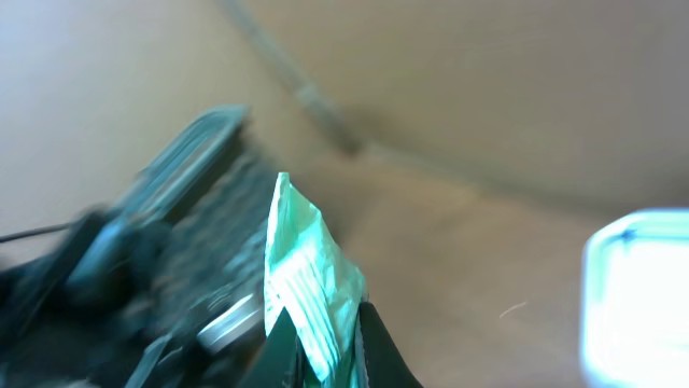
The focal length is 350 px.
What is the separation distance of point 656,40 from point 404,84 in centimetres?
24.7

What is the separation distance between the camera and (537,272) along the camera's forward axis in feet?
1.263

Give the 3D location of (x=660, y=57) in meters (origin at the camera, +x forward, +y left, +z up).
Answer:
(0.207, -0.190, 0.080)

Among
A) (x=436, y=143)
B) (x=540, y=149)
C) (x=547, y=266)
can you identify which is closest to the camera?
(x=540, y=149)

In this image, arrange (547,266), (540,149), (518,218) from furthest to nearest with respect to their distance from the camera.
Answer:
(518,218)
(547,266)
(540,149)

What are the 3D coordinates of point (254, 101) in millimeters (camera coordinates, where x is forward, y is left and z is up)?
(824, 206, 213)

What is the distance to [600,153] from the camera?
288 mm

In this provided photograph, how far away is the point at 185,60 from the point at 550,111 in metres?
0.717

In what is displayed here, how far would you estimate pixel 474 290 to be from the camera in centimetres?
41.6

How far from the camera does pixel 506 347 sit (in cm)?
35.4

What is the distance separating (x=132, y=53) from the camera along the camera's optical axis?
2.326 feet

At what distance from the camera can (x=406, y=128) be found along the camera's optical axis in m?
0.511

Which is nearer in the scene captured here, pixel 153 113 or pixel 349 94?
pixel 349 94

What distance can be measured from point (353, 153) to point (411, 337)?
1.558 ft

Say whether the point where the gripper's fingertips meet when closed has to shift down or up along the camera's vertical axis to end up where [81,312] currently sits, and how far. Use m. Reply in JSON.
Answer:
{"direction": "down", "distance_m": 0.056}

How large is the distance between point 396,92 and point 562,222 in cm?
24.9

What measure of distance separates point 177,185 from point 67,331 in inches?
8.06

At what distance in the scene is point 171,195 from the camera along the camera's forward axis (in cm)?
42.4

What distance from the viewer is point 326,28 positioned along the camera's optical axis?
18.29 inches

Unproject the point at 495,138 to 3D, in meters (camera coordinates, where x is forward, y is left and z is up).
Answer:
(0.370, -0.163, 0.057)

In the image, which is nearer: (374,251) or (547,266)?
(547,266)

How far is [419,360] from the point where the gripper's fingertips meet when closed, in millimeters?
353

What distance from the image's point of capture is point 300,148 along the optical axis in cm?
89.4

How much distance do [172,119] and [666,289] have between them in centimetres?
82.4

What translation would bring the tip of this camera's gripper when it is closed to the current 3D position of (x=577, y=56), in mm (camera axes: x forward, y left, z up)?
(144, -163, 128)

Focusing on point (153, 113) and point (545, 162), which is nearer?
point (545, 162)

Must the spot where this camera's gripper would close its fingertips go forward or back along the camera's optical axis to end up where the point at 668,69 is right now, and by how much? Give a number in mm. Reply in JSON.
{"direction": "forward", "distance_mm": 115}
